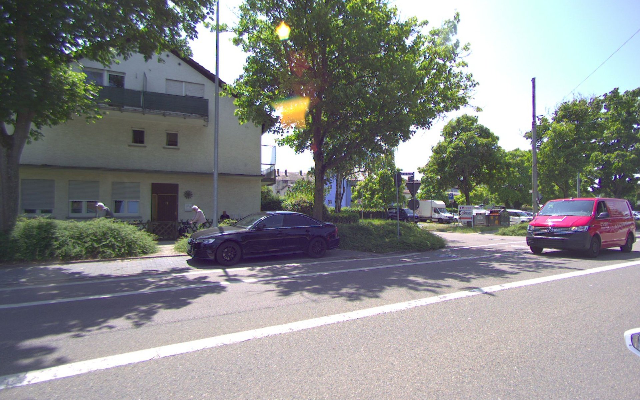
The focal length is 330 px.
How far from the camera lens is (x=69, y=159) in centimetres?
1594

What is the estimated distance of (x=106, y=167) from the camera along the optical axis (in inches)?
615

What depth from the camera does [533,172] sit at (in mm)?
23608

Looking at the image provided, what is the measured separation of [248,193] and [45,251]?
35.9 feet

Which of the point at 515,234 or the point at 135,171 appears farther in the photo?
the point at 515,234

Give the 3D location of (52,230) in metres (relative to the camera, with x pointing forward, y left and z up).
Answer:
(9.25, 7.62, -0.77)

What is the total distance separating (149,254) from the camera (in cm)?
990

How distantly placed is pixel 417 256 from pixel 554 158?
21758mm

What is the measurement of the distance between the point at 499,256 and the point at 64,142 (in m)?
19.3

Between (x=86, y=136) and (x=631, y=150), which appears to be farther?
(x=631, y=150)

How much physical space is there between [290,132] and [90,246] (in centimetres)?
1013

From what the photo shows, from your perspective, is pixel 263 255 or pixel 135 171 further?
pixel 135 171

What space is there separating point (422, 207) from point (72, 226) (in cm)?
4386

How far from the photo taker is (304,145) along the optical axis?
1674 centimetres

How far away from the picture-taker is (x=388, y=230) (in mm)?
14670

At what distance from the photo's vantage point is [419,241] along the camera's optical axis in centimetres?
1321

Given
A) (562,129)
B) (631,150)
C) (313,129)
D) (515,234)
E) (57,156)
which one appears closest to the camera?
(313,129)

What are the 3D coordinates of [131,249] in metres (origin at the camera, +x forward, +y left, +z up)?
(10.01, 5.84, -1.37)

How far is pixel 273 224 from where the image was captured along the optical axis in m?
11.5

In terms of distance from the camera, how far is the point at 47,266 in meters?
8.12

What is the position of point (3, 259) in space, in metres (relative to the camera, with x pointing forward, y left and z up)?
(8.43, 8.19, -1.41)

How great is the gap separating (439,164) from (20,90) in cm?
2809

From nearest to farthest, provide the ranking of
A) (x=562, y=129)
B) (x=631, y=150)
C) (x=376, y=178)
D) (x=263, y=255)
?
(x=263, y=255) < (x=562, y=129) < (x=631, y=150) < (x=376, y=178)
